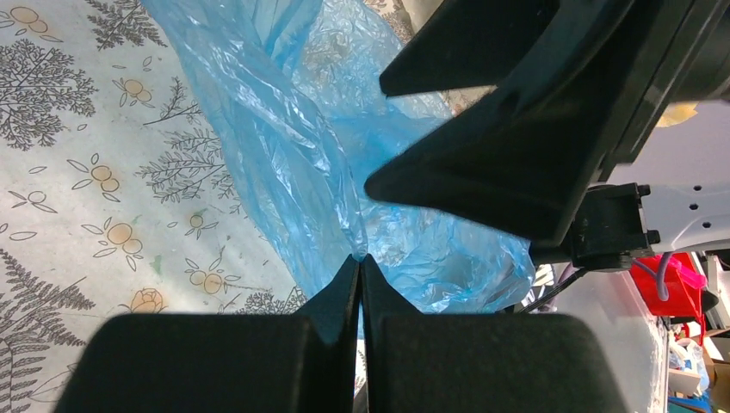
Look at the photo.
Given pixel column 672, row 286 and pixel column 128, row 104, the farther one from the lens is pixel column 672, row 286.
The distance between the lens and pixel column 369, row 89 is 356 millimeters.
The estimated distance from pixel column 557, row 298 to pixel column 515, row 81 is 519 millimeters.
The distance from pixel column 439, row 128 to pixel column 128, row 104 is 205 millimeters.
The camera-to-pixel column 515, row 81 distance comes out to 102 millimeters.
